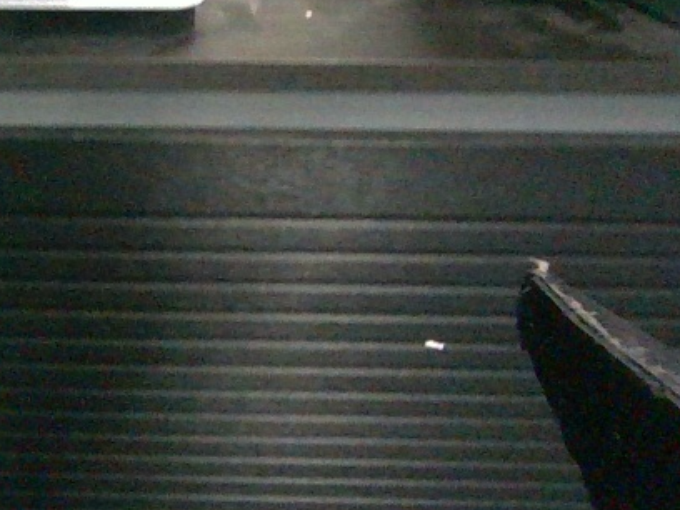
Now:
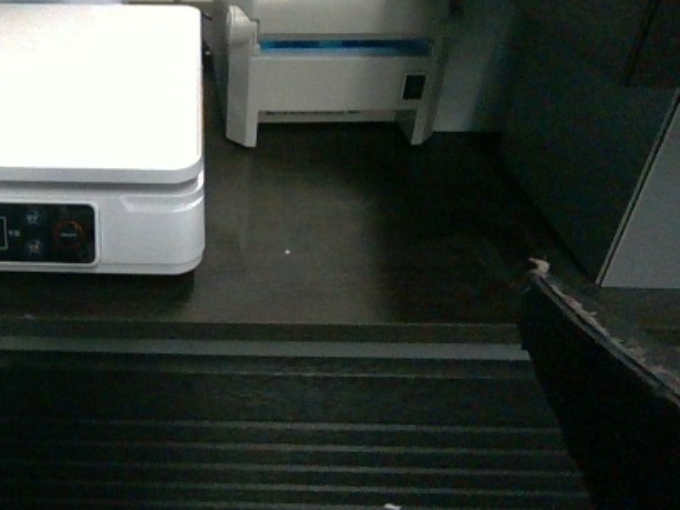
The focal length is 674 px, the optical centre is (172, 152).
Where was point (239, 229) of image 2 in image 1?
[248, 3]
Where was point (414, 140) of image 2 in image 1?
out of view
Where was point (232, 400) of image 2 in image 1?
[242, 183]
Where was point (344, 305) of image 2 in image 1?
[381, 53]
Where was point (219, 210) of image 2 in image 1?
out of view
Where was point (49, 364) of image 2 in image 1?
[15, 130]
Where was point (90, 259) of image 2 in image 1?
out of view
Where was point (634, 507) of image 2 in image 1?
on the gripper
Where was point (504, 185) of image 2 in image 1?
out of view
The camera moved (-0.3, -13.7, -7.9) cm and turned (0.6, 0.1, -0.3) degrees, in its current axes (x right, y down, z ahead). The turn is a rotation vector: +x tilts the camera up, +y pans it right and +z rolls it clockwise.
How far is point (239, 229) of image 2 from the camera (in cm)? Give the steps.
Same point in image 1: (248, 3)
Lens distortion: small
With the camera's turn undone = (248, 3) rotated by (-0.6, -0.1, 0.3) degrees = (247, 11)
Shift in y = 11 - 229 = -218 px
Pixels from centre = 11 - 152 = -141 px
Depth = (focal length * move down - pixels from centre * move ahead) / shift = (674 * (-13.7) - (-141) * (-7.9)) / (-218) = (-9233.8 - 1113.9) / (-218) = -10347.7 / (-218) = 47.5 cm
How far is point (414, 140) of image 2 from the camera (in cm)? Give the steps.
Same point in image 1: out of view, so can't triangulate
Depth by eye ~ 56.7 cm
